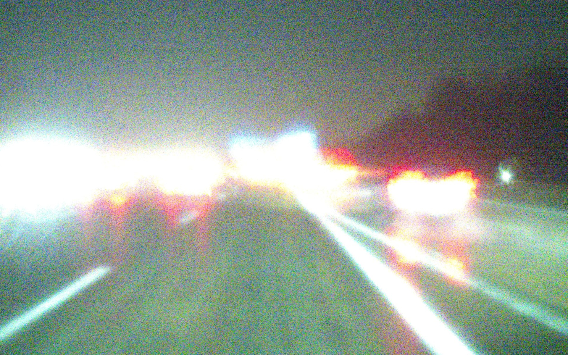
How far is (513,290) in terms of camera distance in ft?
39.0

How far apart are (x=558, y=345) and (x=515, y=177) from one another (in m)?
48.1

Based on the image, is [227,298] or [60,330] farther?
[227,298]

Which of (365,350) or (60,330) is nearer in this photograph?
(365,350)

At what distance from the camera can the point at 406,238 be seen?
19538 mm

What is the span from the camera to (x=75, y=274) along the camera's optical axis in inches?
515

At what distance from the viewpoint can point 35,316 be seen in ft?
31.9

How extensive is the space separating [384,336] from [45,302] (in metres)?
3.75

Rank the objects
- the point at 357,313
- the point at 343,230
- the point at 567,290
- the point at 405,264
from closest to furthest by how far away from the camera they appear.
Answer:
the point at 357,313
the point at 567,290
the point at 405,264
the point at 343,230

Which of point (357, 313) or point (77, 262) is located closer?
point (357, 313)

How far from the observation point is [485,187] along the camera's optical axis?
23.8 m

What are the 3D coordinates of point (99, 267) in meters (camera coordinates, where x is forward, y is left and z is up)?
(13.78, 2.48, -1.26)

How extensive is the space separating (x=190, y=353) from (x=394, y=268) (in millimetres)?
6188

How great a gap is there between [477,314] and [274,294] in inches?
100

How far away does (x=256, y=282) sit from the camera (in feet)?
40.9

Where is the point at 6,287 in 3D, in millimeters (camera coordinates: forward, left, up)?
(12094, 3293, -1342)

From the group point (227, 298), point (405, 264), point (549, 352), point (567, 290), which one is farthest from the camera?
point (405, 264)

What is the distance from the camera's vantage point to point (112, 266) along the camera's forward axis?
14.1 m

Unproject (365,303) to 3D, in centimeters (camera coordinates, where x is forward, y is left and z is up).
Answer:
(1086, -89, -138)

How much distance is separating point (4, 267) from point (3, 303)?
3.50 m

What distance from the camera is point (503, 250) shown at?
667 inches

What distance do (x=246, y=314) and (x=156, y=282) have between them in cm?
257

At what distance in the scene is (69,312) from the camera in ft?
32.5
